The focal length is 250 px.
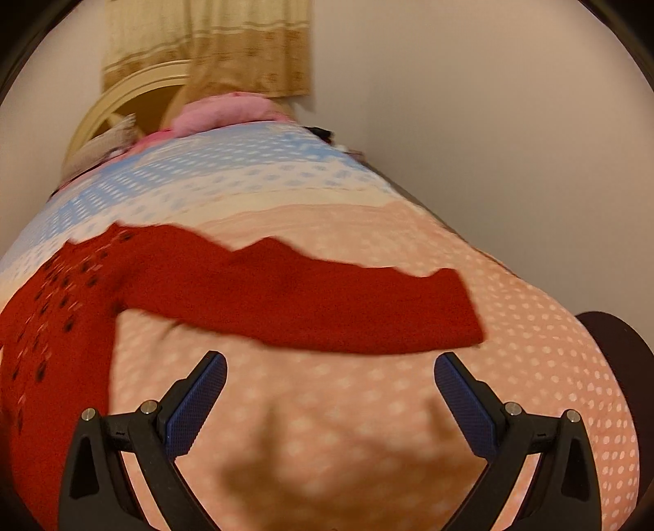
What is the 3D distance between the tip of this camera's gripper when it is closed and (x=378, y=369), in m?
0.075

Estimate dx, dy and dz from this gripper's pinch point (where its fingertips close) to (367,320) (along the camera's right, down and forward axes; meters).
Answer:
(0.033, -0.003, 0.089)

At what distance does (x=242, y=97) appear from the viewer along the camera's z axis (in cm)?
102.7

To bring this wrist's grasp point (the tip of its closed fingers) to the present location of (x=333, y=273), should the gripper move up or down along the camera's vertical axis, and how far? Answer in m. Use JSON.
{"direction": "up", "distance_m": 0.046}

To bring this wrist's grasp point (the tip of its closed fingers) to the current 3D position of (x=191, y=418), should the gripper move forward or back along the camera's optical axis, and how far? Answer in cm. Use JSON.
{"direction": "back", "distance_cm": 5.8}

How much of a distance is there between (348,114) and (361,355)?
195.5cm

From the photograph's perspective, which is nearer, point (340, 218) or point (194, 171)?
point (340, 218)

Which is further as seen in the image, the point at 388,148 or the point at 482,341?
the point at 388,148

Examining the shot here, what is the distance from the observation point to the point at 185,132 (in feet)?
3.034

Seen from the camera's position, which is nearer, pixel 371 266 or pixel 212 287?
pixel 212 287

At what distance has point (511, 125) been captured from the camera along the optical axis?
66.0 cm

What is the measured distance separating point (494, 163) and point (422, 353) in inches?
42.24

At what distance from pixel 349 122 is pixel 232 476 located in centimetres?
206.9

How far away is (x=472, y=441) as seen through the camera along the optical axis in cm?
6.6

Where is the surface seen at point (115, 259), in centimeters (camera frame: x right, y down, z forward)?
(-32.0, -3.3, 27.5)

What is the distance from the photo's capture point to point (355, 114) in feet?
5.314

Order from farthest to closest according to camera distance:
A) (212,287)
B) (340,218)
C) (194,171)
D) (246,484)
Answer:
(194,171), (340,218), (212,287), (246,484)

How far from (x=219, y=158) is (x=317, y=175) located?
31.9 cm

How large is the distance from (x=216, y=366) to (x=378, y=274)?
0.204 metres

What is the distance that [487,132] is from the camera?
0.793 metres

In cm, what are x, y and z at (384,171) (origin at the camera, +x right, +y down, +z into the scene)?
(40.4, -80.8, 168.2)

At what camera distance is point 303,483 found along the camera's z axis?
0.393ft

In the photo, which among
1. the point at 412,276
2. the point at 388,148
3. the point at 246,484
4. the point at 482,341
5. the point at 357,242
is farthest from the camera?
the point at 388,148

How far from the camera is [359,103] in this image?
155.6 centimetres

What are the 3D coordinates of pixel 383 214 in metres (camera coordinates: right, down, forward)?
(0.086, -0.109, 0.385)

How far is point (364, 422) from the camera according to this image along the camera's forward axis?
0.152 m

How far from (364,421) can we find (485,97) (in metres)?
1.234
